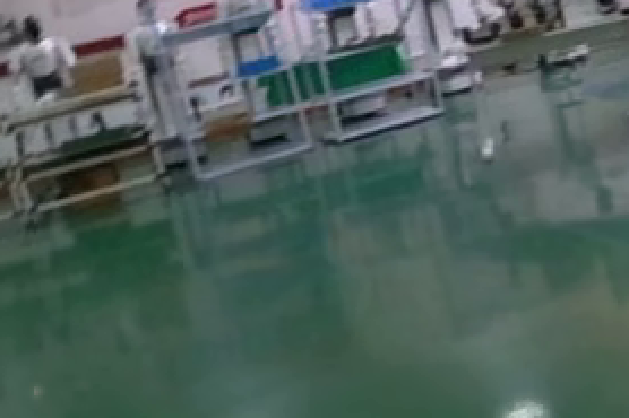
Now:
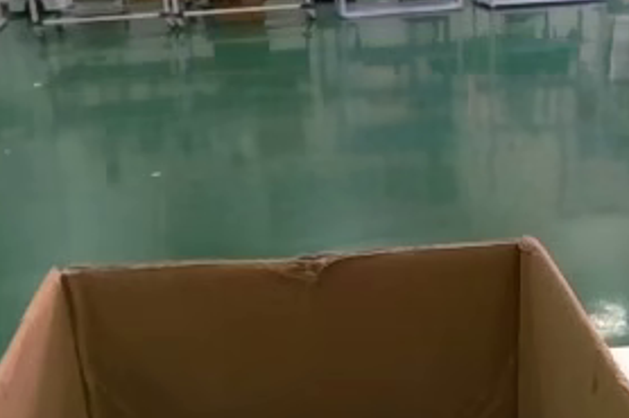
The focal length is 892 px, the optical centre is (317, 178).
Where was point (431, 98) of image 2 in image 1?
[302, 245]
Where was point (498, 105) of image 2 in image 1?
[368, 238]
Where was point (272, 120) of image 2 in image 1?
[149, 302]
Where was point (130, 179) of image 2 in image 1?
[11, 400]
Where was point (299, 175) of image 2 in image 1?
[188, 355]
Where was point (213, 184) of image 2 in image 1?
[101, 385]
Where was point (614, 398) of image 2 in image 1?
out of view
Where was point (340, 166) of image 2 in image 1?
[227, 336]
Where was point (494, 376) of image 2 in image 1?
out of view
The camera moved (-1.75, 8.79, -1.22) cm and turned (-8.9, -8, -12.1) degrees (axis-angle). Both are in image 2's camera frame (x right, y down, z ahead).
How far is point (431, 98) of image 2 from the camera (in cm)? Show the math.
In image 1: (302, 245)
Lens distortion: small
With the camera's turn undone = (302, 245) rotated by (8.9, 8, 12.1) degrees = (427, 116)
Parallax in y = 116 - 98 = 18 px
Pixels from centre = 116 - 178 = -62 px
Depth = (focal length * move down - pixels from centre * move ahead) / parallax = (892 * 8.79 - (-62) * (-1.22)) / 18 = (7840.68 - 75.64) / 18 = 7765.04 / 18 = 431.4 cm
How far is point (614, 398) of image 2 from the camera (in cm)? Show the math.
In image 1: out of view, so can't triangulate
Estimated depth: about 32.3 cm
